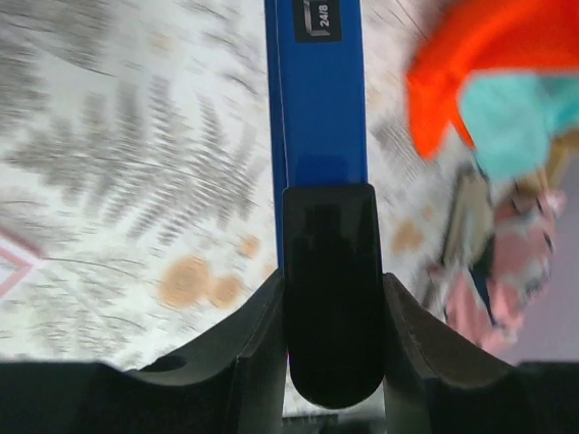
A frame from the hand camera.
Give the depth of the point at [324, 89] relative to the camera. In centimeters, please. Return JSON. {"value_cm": 12.0}
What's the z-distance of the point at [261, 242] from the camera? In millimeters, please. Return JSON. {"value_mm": 361}
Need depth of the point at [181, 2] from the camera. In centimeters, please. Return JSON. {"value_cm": 25.0}
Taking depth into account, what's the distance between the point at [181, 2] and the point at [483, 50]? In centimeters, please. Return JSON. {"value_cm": 26.0}
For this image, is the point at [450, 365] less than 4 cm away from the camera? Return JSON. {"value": false}
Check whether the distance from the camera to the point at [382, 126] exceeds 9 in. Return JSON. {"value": true}
